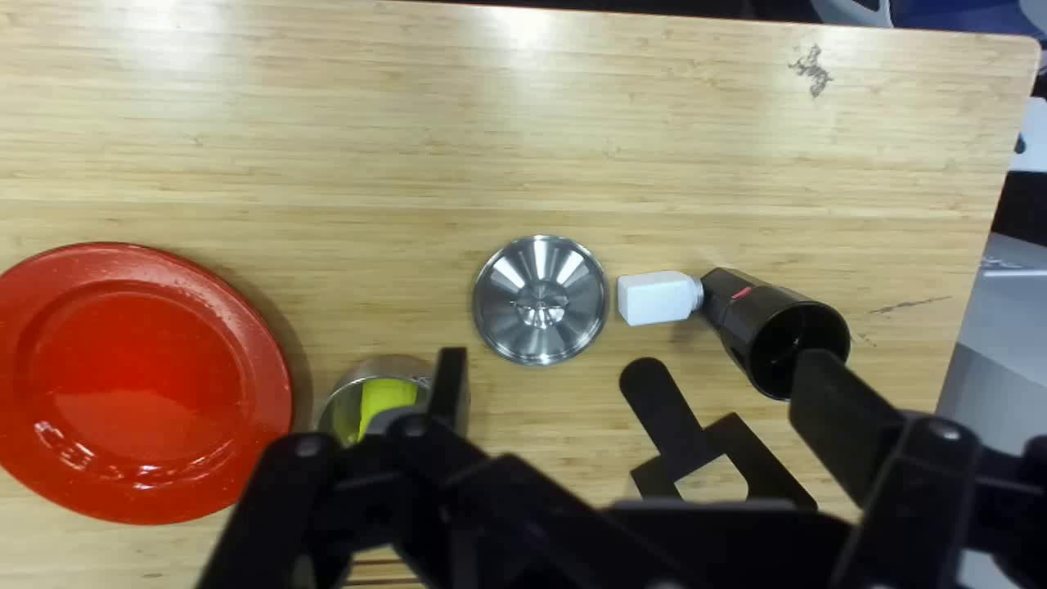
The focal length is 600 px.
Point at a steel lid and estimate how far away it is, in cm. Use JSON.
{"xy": [540, 300], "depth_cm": 51.8}
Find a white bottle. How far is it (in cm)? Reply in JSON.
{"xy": [657, 296], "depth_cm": 49.9}
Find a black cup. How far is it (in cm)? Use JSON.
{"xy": [752, 318], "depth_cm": 43.7}
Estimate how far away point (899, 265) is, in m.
0.555
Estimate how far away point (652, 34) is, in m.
0.460
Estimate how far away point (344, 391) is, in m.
0.499
